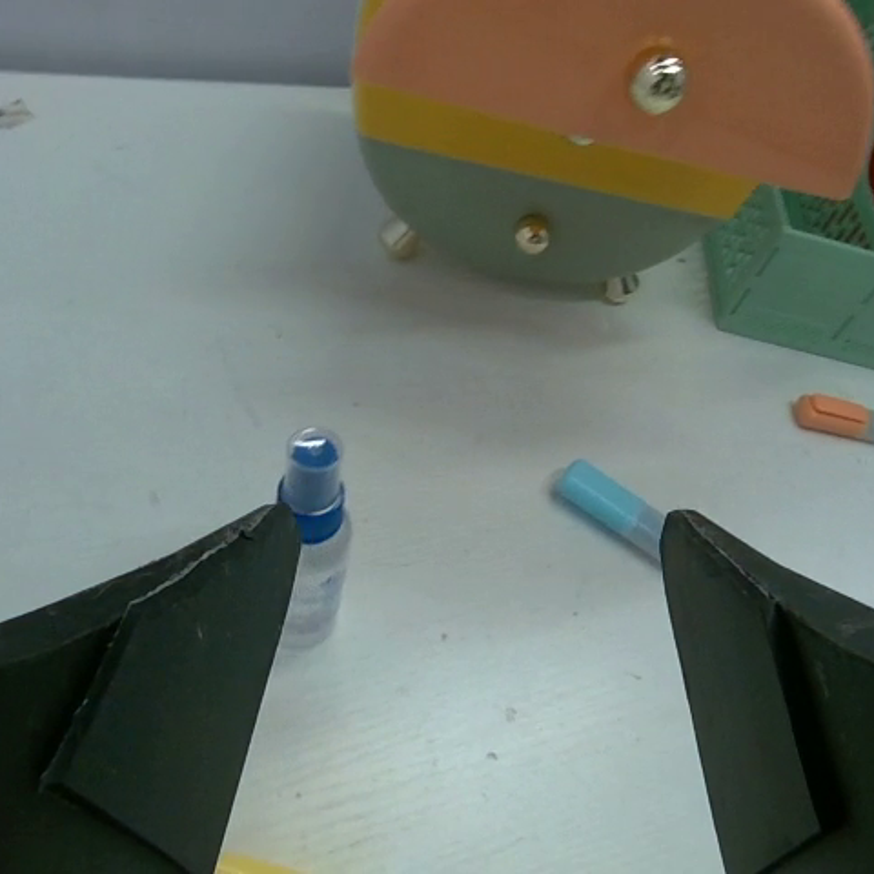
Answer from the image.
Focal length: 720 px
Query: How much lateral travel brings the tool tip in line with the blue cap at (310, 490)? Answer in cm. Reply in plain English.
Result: The side-to-side move that centers the gripper on the blue cap at (310, 490) is 5 cm to the left.
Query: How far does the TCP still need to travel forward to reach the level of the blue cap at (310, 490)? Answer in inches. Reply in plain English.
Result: Measured along the approach axis, the fingertips are short of the blue cap at (310, 490) by 2 in.
